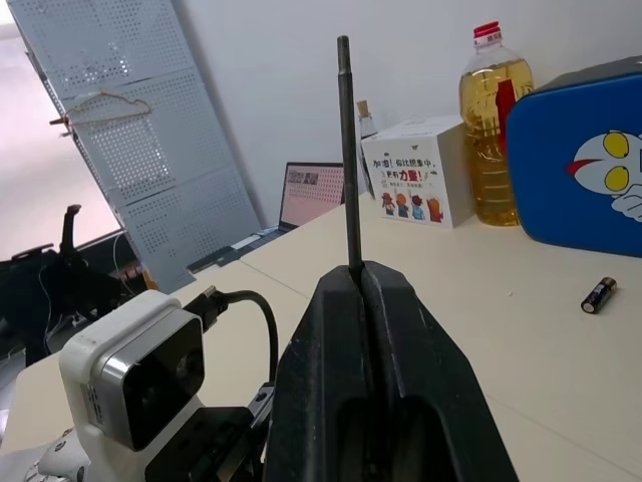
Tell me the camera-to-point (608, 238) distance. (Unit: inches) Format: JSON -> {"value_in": 17.4}
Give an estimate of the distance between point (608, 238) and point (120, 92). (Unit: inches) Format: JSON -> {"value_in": 61.2}
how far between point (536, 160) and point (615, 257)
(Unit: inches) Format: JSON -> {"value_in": 5.6}
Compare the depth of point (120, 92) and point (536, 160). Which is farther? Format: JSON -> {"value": "point (120, 92)"}
